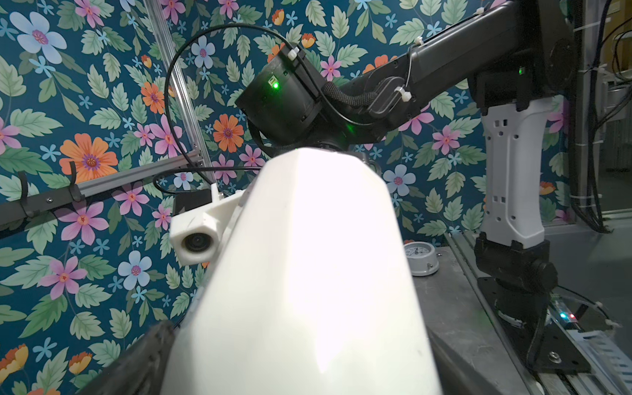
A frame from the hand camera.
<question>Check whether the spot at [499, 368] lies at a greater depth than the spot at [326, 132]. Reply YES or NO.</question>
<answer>YES.</answer>
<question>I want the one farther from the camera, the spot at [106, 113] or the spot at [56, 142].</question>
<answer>The spot at [106, 113].</answer>
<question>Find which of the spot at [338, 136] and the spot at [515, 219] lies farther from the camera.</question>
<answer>The spot at [515, 219].</answer>
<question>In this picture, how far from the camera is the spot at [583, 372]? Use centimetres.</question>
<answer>~36.9 cm.</answer>
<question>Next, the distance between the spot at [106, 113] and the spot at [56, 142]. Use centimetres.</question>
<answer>~13.6 cm.</answer>
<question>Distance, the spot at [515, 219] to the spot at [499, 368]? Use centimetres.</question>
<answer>~20.8 cm.</answer>
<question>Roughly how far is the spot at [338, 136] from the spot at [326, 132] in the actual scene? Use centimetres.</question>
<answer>~1.3 cm.</answer>
